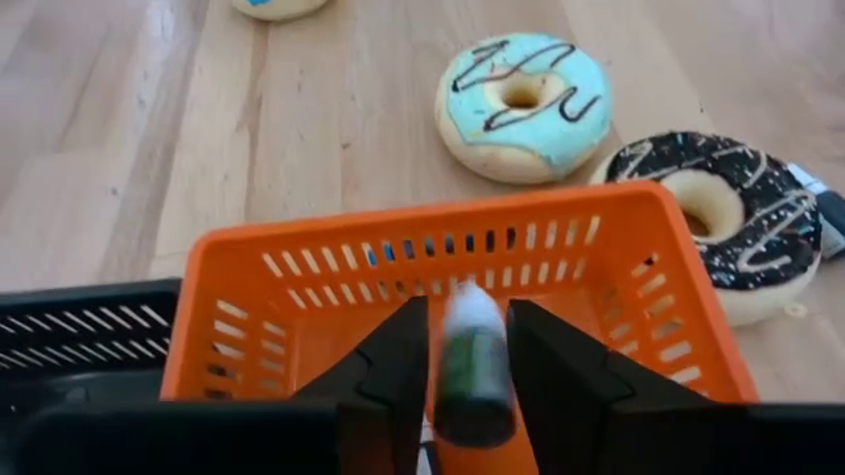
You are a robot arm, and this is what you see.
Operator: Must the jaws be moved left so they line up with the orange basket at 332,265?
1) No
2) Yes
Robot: 2)
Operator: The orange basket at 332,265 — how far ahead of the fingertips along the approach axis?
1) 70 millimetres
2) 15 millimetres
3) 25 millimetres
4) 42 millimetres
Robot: 4)
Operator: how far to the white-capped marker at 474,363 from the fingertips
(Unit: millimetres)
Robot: 17 millimetres
